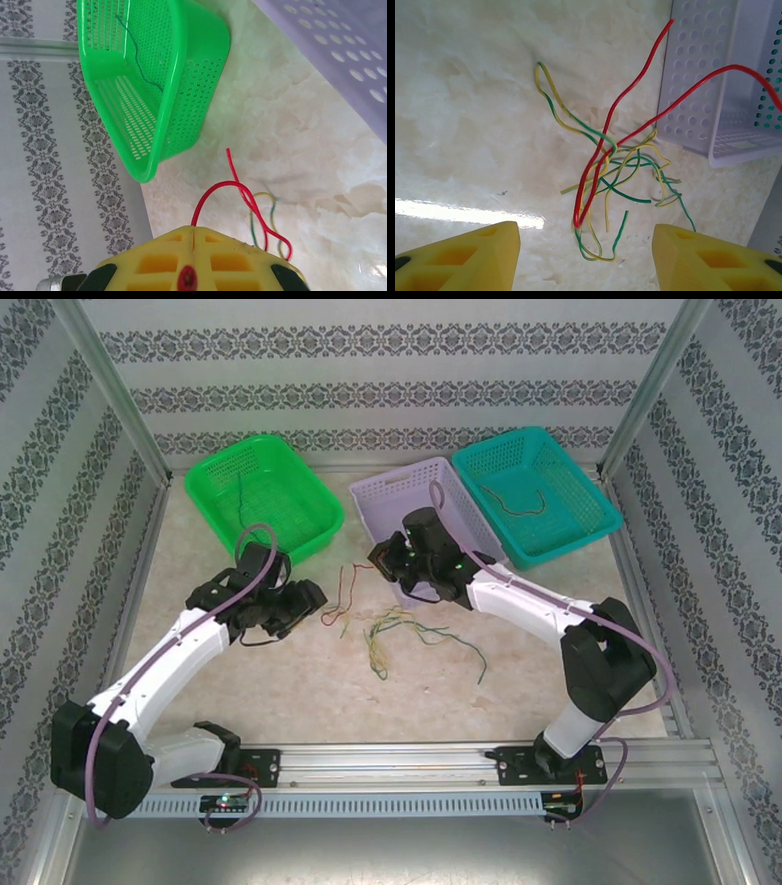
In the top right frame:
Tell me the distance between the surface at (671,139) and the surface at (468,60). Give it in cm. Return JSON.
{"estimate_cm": 22.3}
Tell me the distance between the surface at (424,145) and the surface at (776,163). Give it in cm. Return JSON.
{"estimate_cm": 71.1}
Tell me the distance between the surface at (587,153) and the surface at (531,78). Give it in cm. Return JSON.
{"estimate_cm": 9.6}
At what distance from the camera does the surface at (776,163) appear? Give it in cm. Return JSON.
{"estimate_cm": 57.4}
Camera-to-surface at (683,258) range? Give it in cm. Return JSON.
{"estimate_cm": 6.7}
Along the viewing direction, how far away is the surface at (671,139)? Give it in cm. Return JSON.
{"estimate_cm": 28.0}
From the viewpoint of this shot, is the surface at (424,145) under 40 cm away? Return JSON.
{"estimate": true}
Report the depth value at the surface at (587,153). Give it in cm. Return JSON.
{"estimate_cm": 25.6}
